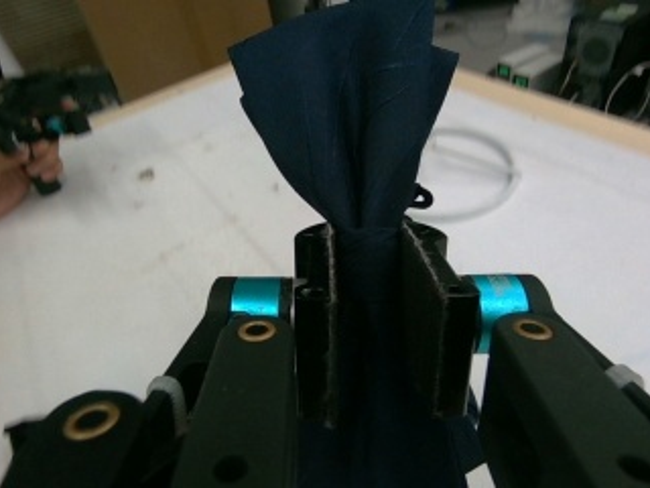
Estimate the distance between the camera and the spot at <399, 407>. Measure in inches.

3.9

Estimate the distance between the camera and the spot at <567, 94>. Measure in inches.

59.7

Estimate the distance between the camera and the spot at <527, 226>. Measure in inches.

12.8

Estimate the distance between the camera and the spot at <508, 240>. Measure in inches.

12.6

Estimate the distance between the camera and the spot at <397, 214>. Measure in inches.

4.3

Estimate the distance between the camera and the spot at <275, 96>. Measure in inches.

4.0

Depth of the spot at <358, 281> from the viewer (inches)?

4.0

